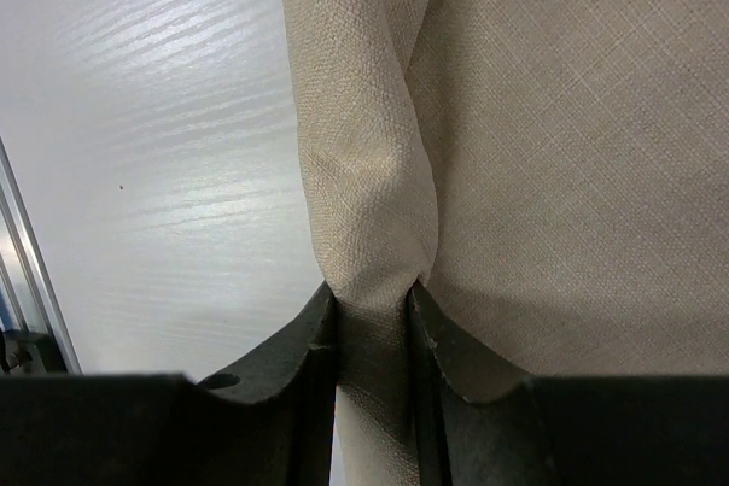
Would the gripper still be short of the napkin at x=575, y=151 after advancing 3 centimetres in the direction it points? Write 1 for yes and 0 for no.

0

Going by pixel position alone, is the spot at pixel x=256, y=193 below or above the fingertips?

above

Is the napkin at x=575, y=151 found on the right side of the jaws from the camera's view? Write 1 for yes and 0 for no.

1

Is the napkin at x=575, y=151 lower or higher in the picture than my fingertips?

higher

